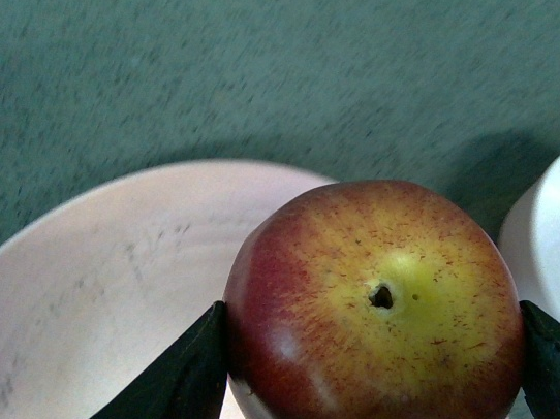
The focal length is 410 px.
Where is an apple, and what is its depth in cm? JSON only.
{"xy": [375, 325], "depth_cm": 8.2}
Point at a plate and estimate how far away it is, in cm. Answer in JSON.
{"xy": [106, 279], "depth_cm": 17.4}
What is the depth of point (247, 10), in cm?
24.0
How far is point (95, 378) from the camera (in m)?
0.164
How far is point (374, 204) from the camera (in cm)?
9.5
